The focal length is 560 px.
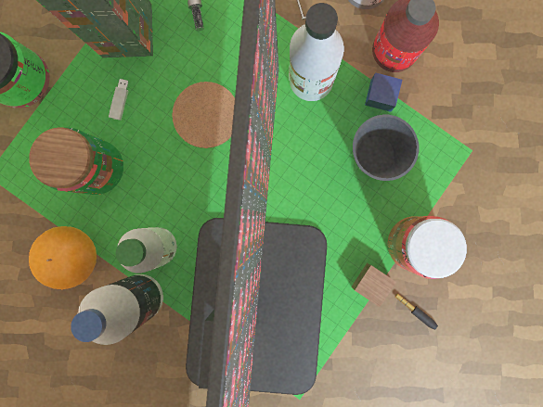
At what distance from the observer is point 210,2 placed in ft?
2.484

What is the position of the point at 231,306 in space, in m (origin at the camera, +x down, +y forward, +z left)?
(0.056, 0.305, 0.021)

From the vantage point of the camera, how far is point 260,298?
0.735m

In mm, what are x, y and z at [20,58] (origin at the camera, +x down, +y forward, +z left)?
(-173, 679, 299)

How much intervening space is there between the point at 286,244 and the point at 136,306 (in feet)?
0.687

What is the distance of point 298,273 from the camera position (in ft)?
2.409

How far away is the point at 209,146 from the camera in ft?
2.454

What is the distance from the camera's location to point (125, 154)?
755 mm

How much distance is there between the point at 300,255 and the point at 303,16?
0.322 meters

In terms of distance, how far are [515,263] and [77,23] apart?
0.619m

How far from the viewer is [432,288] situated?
2.424ft

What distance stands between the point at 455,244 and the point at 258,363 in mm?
297

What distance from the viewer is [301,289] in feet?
2.407

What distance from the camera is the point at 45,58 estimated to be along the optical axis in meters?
0.762

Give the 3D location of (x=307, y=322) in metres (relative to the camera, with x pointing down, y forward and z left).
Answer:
(0.154, 0.732, -0.047)

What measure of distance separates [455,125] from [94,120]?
48.5 centimetres

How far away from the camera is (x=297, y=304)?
0.733 m

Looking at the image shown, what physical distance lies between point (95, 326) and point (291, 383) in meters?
0.288
